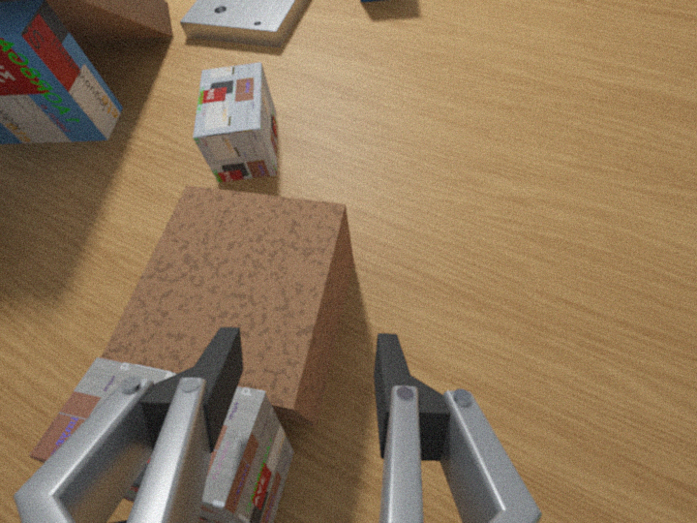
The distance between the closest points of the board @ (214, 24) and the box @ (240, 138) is 9.0 centimetres.
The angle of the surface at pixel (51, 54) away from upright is 0 deg.
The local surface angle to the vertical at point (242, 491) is 0 deg.
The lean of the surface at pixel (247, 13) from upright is 90 deg.
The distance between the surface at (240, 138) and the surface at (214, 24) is 19.2 centimetres.
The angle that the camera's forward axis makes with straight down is 29 deg.
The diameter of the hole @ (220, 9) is 1.3 centimetres.
